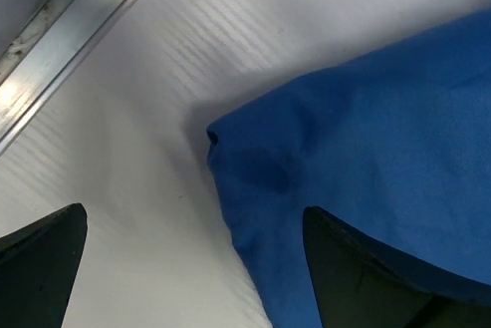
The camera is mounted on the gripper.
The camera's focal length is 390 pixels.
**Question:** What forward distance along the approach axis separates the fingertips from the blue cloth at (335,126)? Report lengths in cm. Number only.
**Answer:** 3.2

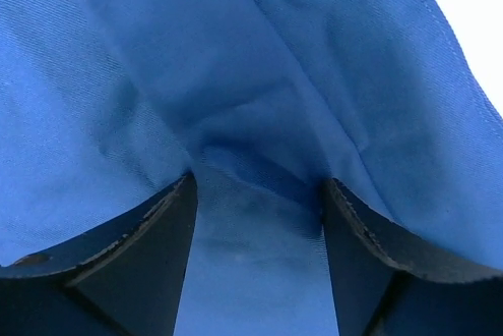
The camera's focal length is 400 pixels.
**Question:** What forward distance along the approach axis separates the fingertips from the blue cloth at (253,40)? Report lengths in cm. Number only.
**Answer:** 2.4

